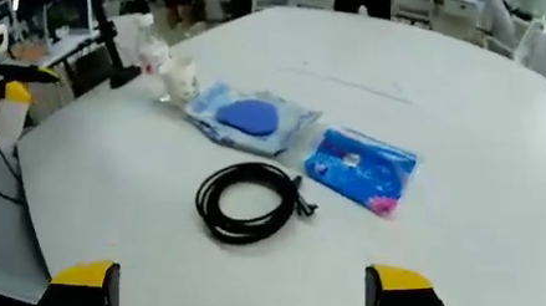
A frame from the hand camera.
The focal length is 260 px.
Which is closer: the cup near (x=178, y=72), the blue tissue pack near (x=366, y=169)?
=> Going with the blue tissue pack.
